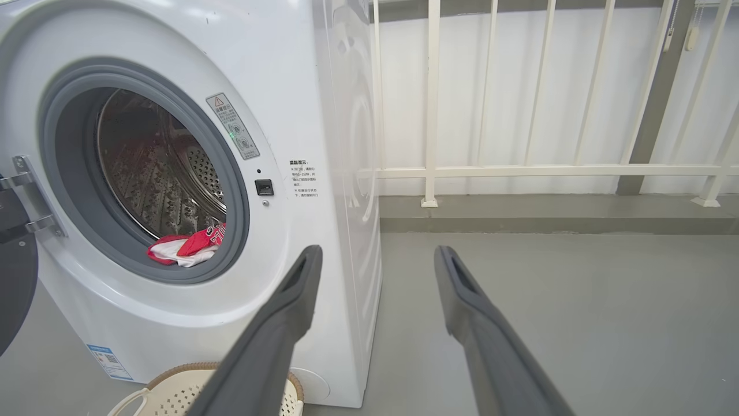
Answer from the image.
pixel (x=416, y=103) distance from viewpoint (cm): 102.1
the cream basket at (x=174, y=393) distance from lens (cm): 48.0
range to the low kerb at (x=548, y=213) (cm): 98.8
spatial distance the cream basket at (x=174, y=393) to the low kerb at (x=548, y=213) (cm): 114.2
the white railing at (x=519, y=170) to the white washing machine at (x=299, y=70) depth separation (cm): 71.1
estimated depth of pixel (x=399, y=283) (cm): 82.1
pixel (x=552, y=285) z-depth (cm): 75.4
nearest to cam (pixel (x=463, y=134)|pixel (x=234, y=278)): pixel (x=234, y=278)
